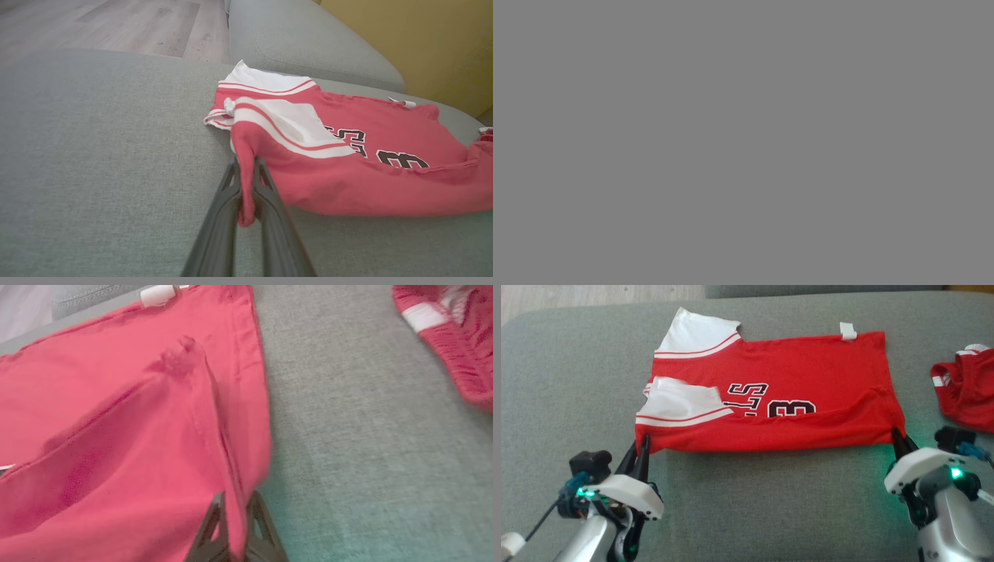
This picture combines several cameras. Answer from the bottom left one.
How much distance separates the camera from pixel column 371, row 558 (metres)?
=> 0.103
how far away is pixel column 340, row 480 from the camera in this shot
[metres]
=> 0.123
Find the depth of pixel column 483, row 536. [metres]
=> 0.101
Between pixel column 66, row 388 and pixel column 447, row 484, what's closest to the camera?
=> pixel column 447, row 484
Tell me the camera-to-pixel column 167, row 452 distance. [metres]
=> 0.130
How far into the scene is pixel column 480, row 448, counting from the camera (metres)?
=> 0.121
